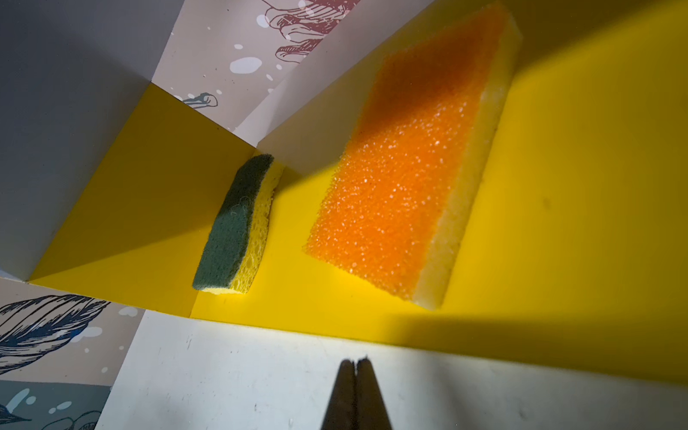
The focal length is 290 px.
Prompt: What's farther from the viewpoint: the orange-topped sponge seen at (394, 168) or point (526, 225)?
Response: orange-topped sponge seen at (394, 168)

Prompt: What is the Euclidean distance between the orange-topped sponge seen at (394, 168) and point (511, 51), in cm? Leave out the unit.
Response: 6.4

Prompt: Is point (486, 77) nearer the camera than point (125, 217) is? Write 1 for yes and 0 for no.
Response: 1

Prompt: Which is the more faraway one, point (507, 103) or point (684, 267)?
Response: point (507, 103)

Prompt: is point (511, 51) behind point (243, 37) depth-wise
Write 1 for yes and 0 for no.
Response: 0

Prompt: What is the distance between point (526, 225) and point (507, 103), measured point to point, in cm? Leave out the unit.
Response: 5.1

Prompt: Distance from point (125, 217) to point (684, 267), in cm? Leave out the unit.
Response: 34.9

